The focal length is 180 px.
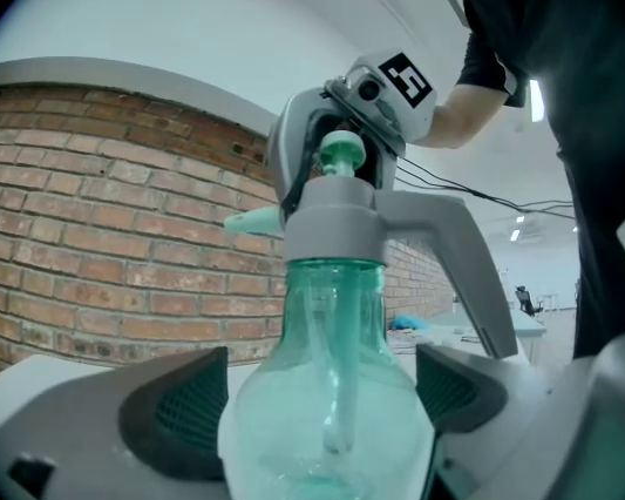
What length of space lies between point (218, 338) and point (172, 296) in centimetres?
14.9

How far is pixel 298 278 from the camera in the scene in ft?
0.302

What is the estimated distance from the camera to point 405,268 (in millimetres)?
1047

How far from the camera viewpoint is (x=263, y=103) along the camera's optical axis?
416 millimetres

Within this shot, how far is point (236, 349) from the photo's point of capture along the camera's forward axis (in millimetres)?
404

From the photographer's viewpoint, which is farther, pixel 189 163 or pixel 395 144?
pixel 189 163

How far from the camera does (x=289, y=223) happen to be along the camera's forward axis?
0.332 ft

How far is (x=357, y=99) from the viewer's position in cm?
12.9

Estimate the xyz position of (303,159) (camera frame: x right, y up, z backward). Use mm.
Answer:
(-7, 60, -111)

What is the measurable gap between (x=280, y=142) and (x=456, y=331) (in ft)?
3.290

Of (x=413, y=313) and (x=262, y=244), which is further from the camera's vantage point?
(x=413, y=313)

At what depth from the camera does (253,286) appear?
18.57 inches

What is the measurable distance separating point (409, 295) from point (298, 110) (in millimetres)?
1211

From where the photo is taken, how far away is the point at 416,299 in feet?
3.648

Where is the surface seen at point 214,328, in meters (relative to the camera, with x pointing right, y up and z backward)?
(-0.246, -0.188, -0.386)

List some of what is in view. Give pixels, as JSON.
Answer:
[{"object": "mint nozzle", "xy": [249, 223]}, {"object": "bottle", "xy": [332, 432]}, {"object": "grey handle", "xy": [459, 269]}]

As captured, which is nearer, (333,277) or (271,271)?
(333,277)

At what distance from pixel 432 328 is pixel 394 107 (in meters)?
1.069
